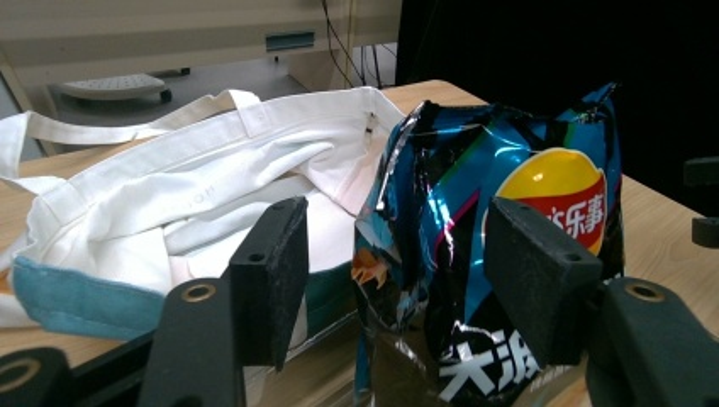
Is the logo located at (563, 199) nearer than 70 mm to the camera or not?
No.
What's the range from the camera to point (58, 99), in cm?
166.3
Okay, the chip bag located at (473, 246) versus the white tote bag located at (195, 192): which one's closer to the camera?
chip bag
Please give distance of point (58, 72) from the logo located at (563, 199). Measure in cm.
149.7
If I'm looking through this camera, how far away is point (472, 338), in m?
0.117
